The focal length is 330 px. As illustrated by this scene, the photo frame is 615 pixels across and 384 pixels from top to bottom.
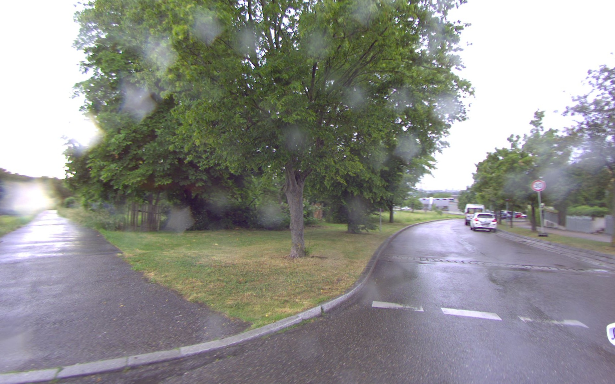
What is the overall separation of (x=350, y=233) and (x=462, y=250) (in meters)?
4.78

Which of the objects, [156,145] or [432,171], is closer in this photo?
[156,145]

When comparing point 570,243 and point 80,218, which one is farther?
point 80,218

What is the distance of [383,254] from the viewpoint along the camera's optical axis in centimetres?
918

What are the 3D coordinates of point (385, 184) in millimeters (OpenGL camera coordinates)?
(3396, 328, -14269)

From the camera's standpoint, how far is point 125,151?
1259 centimetres

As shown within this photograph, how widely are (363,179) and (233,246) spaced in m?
5.63

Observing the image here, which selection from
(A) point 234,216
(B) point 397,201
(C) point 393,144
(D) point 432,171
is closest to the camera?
(C) point 393,144

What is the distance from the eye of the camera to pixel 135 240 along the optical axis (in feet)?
28.2

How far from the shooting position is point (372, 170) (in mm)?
12185

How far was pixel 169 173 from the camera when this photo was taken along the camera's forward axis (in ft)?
41.6

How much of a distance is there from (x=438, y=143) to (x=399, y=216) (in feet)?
58.5

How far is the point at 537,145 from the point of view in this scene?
1983 cm

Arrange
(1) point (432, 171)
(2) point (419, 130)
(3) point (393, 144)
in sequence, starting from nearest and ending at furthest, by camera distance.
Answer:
(2) point (419, 130)
(3) point (393, 144)
(1) point (432, 171)

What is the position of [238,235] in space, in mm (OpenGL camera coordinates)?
(-2427, -1487, -11528)

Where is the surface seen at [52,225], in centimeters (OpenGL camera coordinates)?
(-930, -118, -1190)

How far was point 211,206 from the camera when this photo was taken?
15.7m

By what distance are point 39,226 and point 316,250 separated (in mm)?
9991

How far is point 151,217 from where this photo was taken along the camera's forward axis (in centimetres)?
1482

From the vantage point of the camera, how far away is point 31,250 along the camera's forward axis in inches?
259

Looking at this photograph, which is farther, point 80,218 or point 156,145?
point 80,218

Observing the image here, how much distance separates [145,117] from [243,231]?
567cm

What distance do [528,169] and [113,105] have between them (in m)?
22.7
